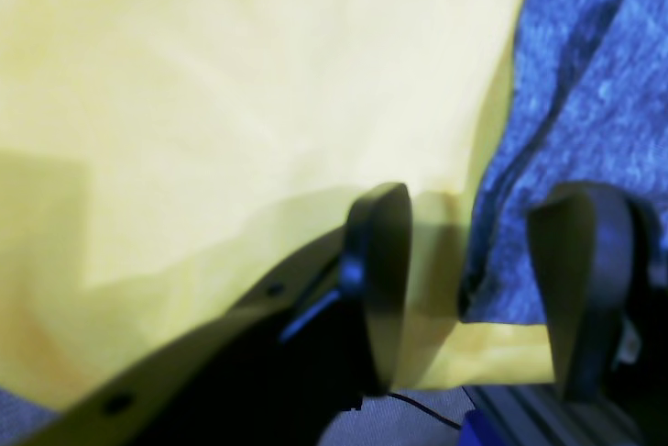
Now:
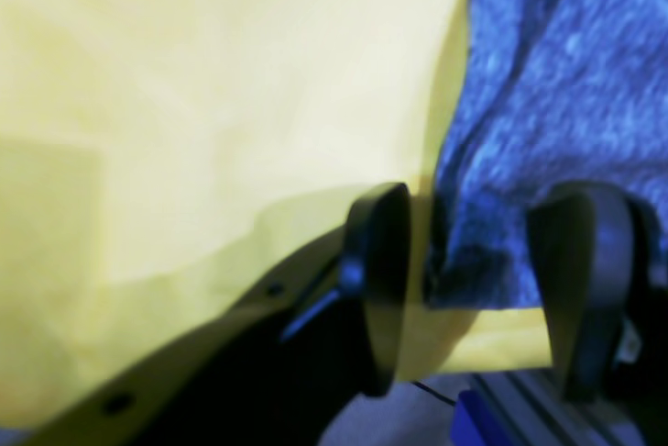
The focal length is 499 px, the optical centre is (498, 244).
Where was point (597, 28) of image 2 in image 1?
[626, 76]
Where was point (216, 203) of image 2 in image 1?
[289, 221]
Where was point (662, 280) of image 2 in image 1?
on the gripper
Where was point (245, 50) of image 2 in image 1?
[322, 89]
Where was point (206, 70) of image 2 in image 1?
[289, 105]
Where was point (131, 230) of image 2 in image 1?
[215, 243]
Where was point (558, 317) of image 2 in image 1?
on the gripper
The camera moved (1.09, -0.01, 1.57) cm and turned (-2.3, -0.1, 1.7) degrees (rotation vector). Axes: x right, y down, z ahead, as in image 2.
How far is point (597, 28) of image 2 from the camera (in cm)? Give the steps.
Match in image 1: (626, 76)
Lens distortion: small
Without the rotation = (626, 76) rotated by (2.3, 0.1, -1.7) degrees = (623, 49)
Parallax in x = 623 - 597 = 26 px
Pixels from centre = 623 - 498 = 125 px
Depth = (focal length · move right - pixels from centre · move ahead) / parallax = (499 · 1.09 - 125 · 1.57) / 26 = (543.91 - 196.25) / 26 = 347.66 / 26 = 13.4 cm
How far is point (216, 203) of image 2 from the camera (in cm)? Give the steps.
Match in image 1: (289, 221)
Lens distortion: small
Without the rotation = (289, 221) rotated by (2.3, 0.1, -1.7) degrees = (289, 207)
Parallax in x = 289 - 216 = 73 px
Pixels from centre = 289 - 498 = -209 px
Depth = (focal length · move right - pixels from centre · move ahead) / parallax = (499 · 1.09 - (-209) · 1.57) / 73 = (543.91 - (-328.13)) / 73 = 872.04 / 73 = 11.9 cm
